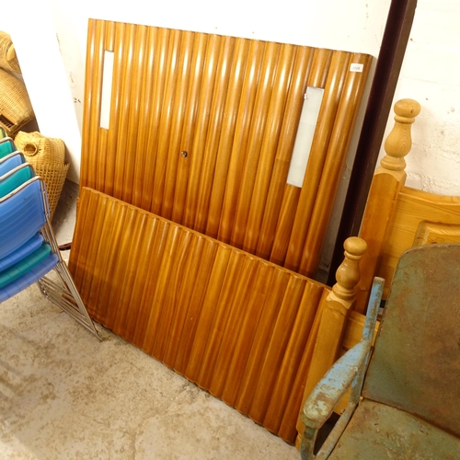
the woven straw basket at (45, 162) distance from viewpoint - 12 ft
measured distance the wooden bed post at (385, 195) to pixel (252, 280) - 2 ft
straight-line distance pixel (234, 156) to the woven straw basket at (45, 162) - 4 ft
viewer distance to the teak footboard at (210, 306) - 9 ft
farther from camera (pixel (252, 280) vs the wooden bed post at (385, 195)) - pixel (252, 280)
